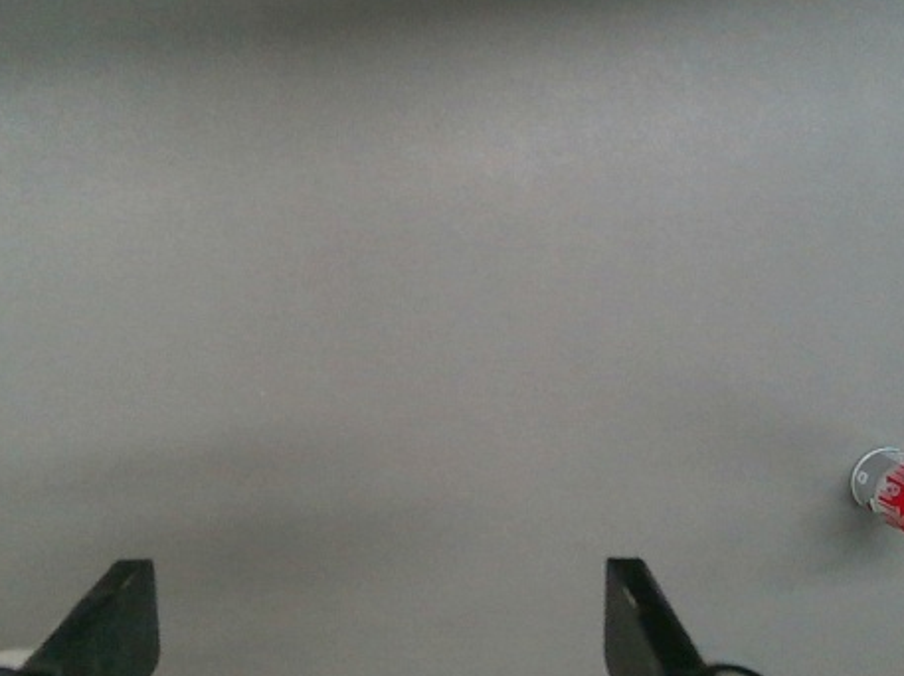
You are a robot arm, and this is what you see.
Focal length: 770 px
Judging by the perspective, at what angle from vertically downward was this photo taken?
8°
